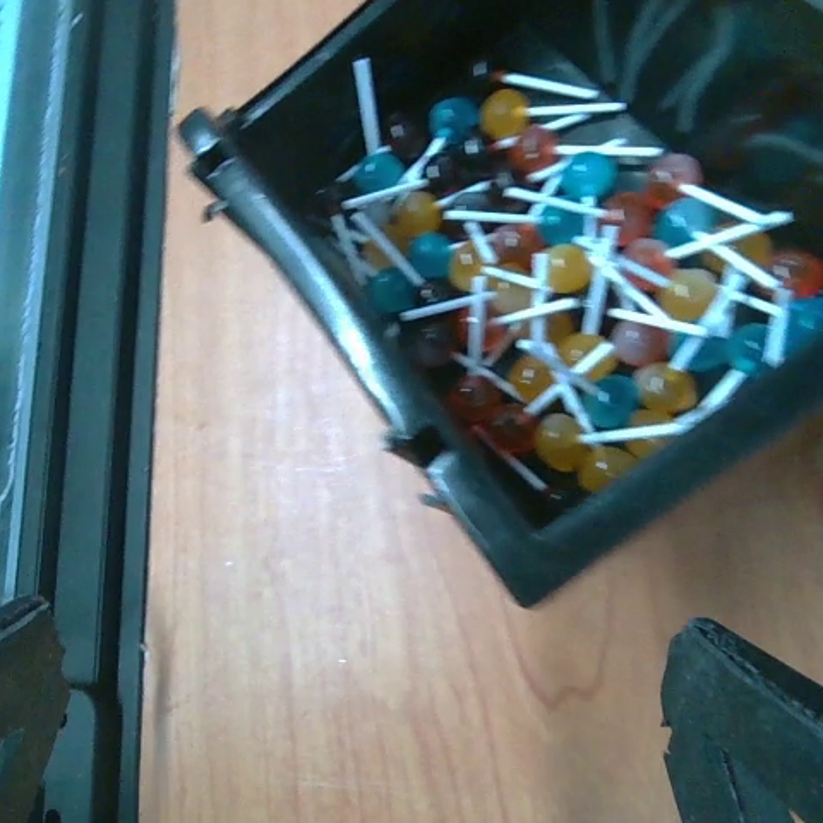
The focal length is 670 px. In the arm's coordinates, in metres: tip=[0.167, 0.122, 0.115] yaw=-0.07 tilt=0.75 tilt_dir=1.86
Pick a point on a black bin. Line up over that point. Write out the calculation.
Black bin: pixel (816, 60)
Going straight down, the gripper lands at: (481, 613)
Offset right in the picture ≈ 0.083 m
Offset up in the picture ≈ 0.115 m
Picture right, in the arm's axes = (cos(yaw), sin(yaw)) = (cos(-0.07), sin(-0.07)) = (0.998, -0.070)
Picture up, in the arm's axes = (-sin(yaw), cos(yaw)) = (0.070, 0.998)
Move = offset right × picture right + offset up × picture up = 0.083 × (0.998, -0.070) + 0.115 × (0.070, 0.998) = (0.091, 0.109) m
Target = tip + move = (0.167, 0.122) + (0.091, 0.109) = (0.258, 0.231) m
Distance to move = √(0.091² + 0.109²) = 0.142 m
Lined up before moving (within 0.02 m)? 0.142 ≥ 0.02, so no
